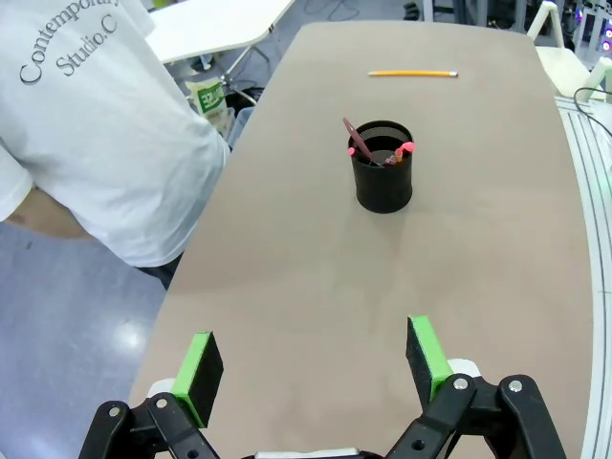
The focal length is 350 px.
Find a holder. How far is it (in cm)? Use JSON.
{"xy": [382, 178], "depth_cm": 41.5}
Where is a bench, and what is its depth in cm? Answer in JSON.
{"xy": [478, 143], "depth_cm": 50.4}
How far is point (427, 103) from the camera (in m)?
0.572
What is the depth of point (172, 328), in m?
0.465
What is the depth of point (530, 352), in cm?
34.1
